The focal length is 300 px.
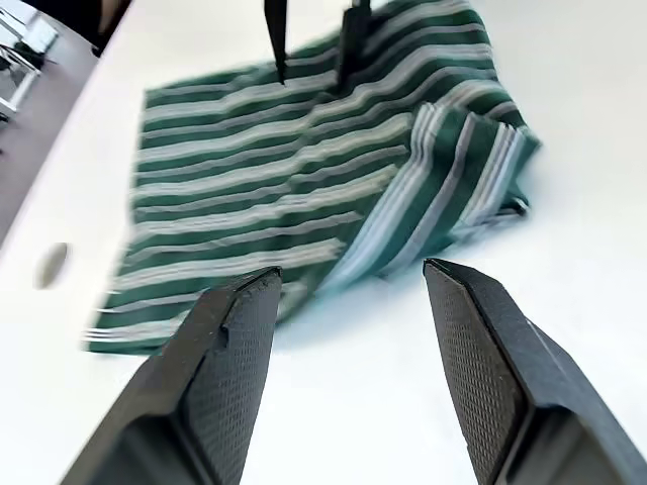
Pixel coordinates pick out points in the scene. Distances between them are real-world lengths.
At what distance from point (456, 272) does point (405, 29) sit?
253 millimetres

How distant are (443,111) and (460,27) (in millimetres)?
99

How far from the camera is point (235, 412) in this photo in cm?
6.6

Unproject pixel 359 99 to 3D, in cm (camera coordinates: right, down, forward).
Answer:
(2.1, -13.3, 25.4)

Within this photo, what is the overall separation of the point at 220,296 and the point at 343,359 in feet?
0.430

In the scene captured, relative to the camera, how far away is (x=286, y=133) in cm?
27.2

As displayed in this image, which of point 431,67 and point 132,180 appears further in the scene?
point 132,180

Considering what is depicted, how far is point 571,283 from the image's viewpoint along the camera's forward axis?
0.164m

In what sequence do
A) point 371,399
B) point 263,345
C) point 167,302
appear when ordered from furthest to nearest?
point 167,302, point 371,399, point 263,345

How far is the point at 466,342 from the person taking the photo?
2.72 inches

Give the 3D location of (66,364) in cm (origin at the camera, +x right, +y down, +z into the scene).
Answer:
(-22.6, 8.8, 25.7)

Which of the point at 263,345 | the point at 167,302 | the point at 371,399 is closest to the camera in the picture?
the point at 263,345

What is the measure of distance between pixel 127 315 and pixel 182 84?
0.266 meters

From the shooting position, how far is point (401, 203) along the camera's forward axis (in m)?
0.189

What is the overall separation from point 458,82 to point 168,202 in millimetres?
261

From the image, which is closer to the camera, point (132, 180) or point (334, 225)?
point (334, 225)

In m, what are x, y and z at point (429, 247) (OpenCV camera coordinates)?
(0.059, -0.008, 0.191)

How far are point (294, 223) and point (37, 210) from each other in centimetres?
38.1

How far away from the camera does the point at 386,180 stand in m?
0.214

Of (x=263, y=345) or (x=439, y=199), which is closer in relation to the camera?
(x=263, y=345)

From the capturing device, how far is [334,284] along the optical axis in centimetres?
19.9

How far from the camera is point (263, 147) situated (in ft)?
0.902

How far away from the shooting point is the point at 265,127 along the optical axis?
0.931 ft
